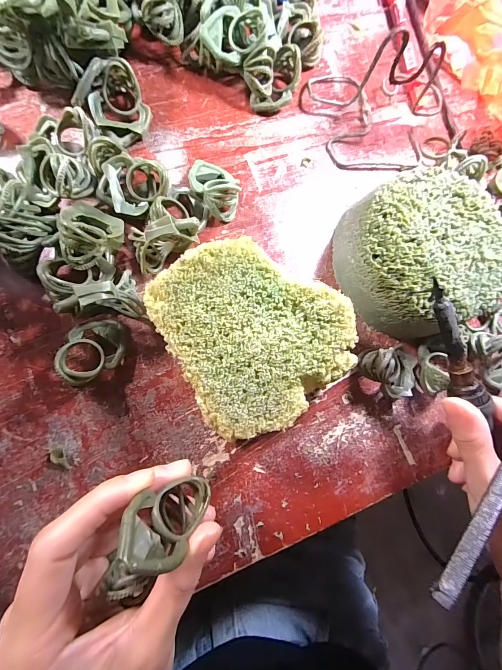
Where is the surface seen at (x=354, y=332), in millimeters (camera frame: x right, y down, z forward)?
(58, -1, 171)

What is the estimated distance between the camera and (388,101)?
24.8 cm

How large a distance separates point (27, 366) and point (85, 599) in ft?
0.398

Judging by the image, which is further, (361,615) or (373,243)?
(361,615)

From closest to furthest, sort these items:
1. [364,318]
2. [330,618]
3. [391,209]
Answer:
1. [391,209]
2. [364,318]
3. [330,618]

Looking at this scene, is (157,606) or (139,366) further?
(139,366)

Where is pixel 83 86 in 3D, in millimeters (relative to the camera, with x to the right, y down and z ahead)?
(-101, -150, 184)

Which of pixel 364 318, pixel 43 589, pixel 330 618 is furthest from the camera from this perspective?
pixel 330 618

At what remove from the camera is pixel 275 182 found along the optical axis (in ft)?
0.728

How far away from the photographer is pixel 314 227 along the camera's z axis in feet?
0.730

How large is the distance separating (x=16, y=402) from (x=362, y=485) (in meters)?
0.219

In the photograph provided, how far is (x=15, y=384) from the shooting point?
0.175m

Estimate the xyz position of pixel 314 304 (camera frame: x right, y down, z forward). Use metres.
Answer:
(0.035, -0.017, 0.169)

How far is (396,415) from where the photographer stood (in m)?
0.215

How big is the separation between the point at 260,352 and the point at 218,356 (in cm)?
2.2

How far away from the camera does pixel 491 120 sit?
26.7 centimetres

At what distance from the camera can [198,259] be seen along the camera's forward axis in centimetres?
16.2

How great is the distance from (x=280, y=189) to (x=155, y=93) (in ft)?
0.356

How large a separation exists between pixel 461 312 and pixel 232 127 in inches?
7.88

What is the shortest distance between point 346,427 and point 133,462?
0.137 m

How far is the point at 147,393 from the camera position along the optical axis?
0.188m

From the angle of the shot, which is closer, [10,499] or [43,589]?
[43,589]

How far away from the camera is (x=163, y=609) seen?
12.3 centimetres
